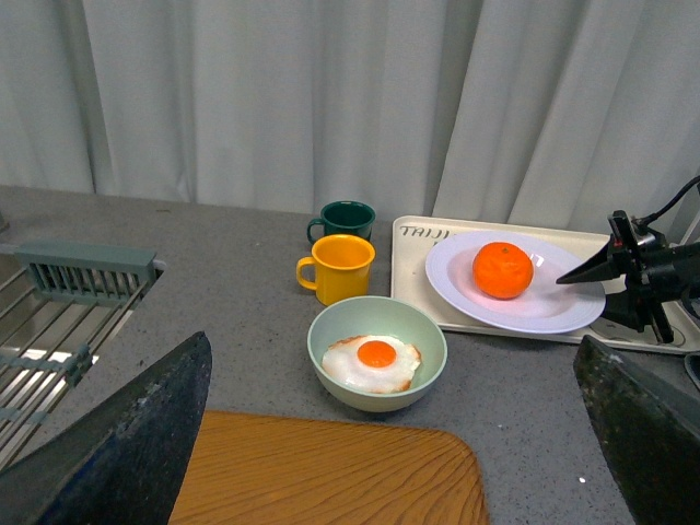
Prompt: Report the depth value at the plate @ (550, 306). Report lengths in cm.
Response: 56.9

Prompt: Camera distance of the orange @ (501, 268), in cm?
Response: 54.3

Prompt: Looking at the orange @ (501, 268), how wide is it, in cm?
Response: 7.4

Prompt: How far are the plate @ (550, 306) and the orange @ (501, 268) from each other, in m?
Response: 0.093

